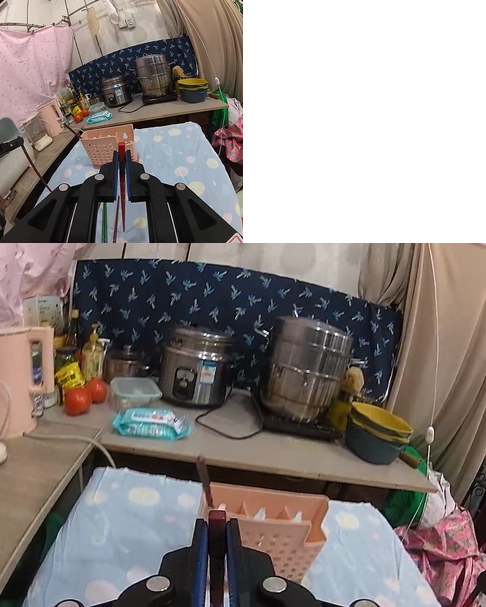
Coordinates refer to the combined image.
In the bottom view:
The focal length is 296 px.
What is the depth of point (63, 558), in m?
0.371
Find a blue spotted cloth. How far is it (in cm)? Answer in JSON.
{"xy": [120, 537], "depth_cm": 43.7}
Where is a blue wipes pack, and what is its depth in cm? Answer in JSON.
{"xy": [152, 422], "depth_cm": 72.7}
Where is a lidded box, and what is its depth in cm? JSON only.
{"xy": [136, 390], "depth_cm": 84.0}
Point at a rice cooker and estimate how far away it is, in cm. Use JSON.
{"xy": [200, 369], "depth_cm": 89.9}
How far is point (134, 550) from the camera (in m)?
0.419
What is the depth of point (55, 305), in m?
0.937
